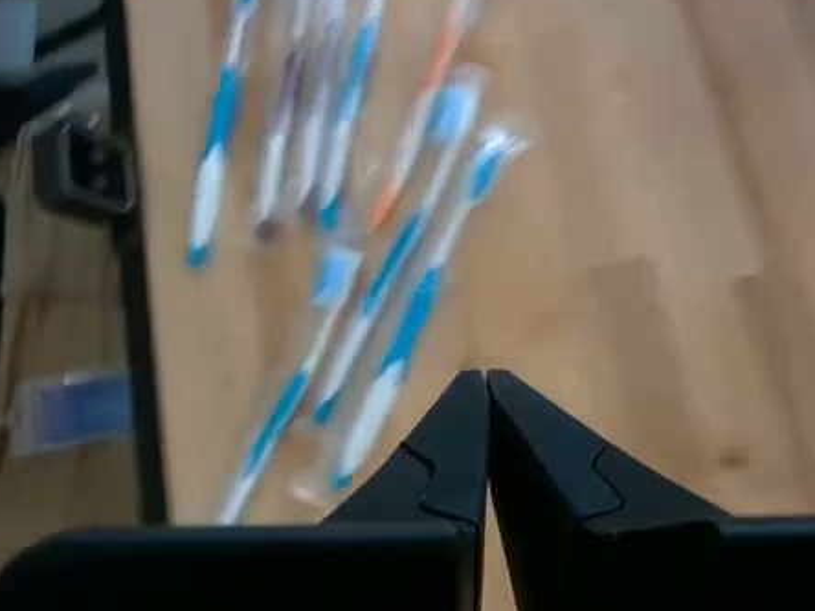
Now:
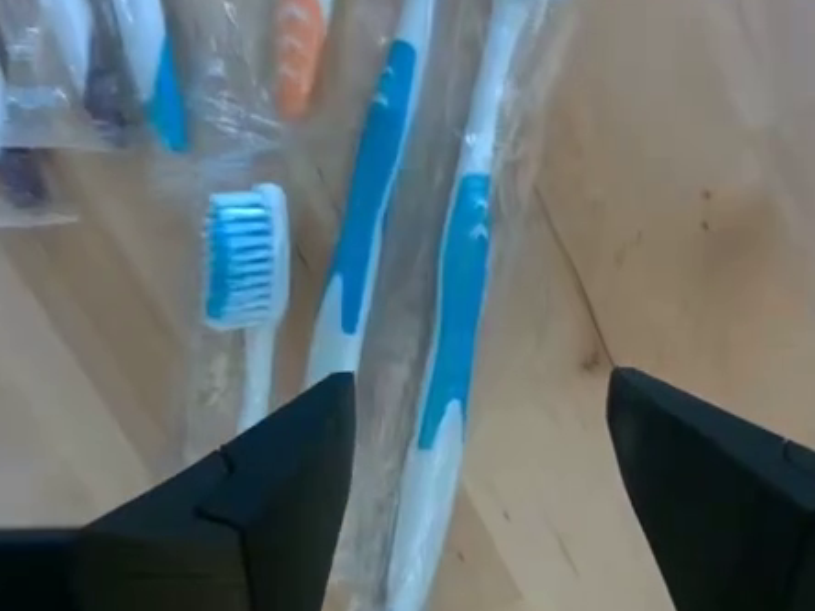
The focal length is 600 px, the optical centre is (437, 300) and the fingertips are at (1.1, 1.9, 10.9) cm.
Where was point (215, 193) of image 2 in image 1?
[334, 249]
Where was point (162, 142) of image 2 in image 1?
[322, 224]
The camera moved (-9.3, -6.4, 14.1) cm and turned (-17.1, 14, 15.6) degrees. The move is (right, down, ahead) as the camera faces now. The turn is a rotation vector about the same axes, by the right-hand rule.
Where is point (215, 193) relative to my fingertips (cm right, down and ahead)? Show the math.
Same point in image 1: (334, 249)
Lens distortion: small
Without the rotation = (334, 249) rotated by (17.1, -14, -15.6) degrees = (122, 105)
Disparity in x = 122 - 215 = -93 px
Pixels from centre = 122 - 437 = -315 px
Depth = (focal length * move right - pixels from centre * move ahead) / disparity = (600 * (-9.3) - (-315) * 14.1) / (-93) = (-5580 - (-4441.5)) / (-93) = -1138.5 / (-93) = 12.2 cm
Right of the camera = (x - centre x) * depth / focal length = (215 - 437) * 12.2 / 600 = -4.5 cm
Down from the camera = (y - centre y) * depth / focal length = (193 - 300) * 12.2 / 600 = -2.2 cm
From the fingertips = (right, down, depth) - fingertips = (-4.5, -2.2, 12.2) - (1.1, 1.9, 10.9) = (-5.6, -4.1, 1.3) cm
Is that point where the fingertips would close? no
